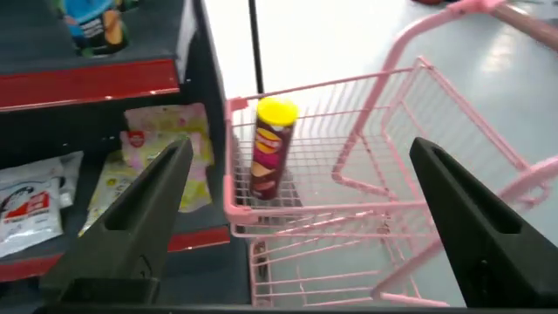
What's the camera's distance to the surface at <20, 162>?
79.3 cm
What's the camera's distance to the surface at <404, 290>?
101.7 cm
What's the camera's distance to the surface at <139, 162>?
61.5 cm
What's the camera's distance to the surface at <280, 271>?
106.4 cm
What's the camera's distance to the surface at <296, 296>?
98.1 cm
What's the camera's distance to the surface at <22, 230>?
64.8 cm
